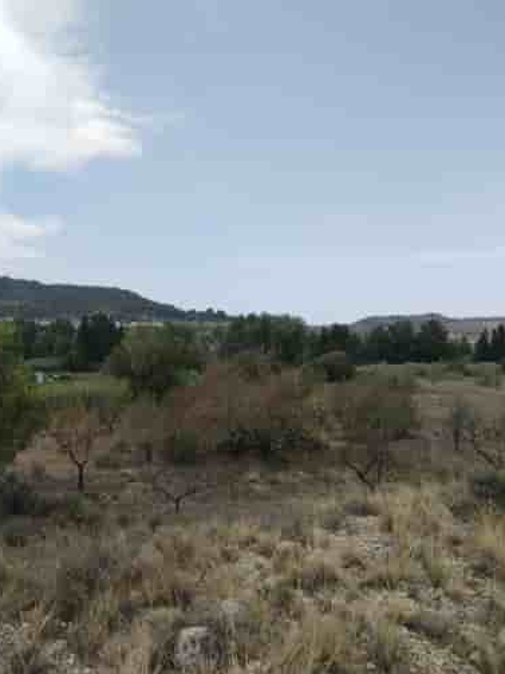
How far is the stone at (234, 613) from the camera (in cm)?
337.2
